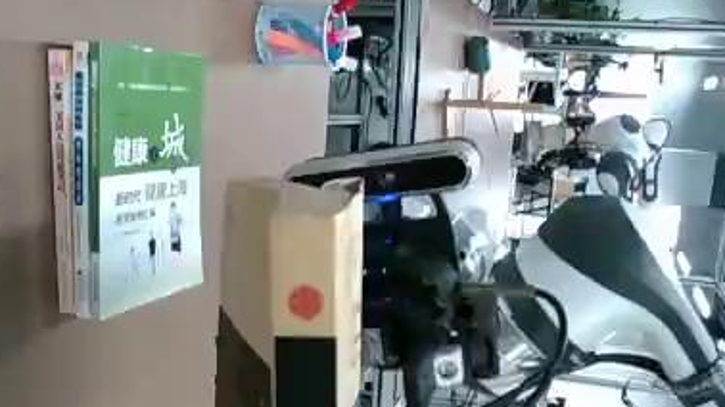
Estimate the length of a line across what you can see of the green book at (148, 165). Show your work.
Real size ≈ 23.7 cm
Opposite edges: (148, 48), (148, 302)
Size in pixels = 302 − 48 = 254 px
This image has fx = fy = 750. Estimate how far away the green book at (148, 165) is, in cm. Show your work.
Depth = focal length × real size ÷ size in pixels = 750 × 23.7 ÷ 254 = 70.0 cm
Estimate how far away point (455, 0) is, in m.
2.21
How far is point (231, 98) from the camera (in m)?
0.93
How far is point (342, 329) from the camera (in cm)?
13.0
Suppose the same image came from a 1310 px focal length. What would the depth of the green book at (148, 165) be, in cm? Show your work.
Depth = focal length × real size ÷ size in pixels = 1310 × 23.7 ÷ 254 = 122.2 cm
